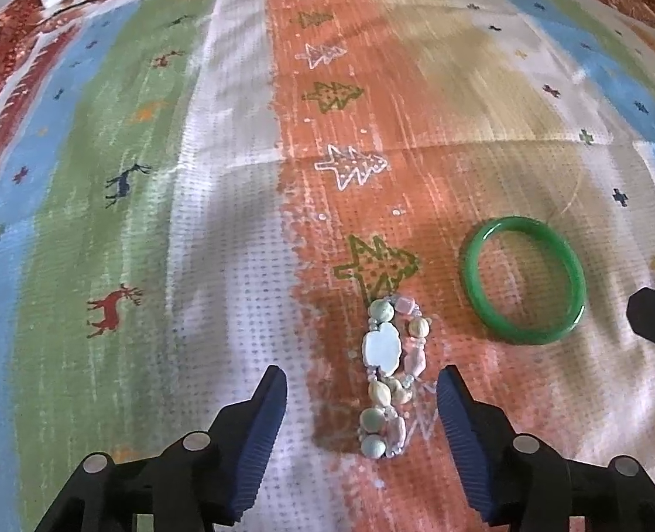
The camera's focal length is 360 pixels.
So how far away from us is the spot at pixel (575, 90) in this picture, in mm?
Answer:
Estimated at 249 millimetres.
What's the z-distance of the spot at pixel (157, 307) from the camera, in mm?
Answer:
165 millimetres, roughly.
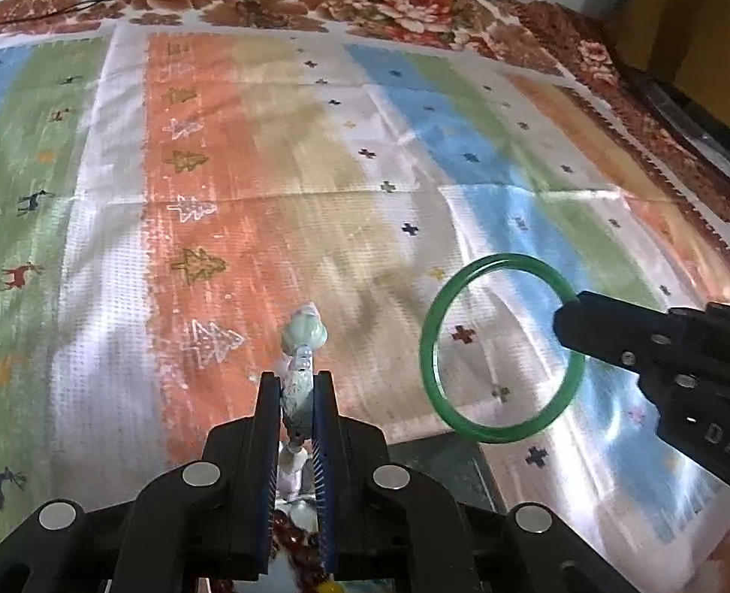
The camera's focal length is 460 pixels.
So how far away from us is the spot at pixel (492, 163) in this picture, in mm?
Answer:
Estimated at 551 millimetres.
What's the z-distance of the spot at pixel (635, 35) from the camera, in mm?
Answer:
937 millimetres, roughly.
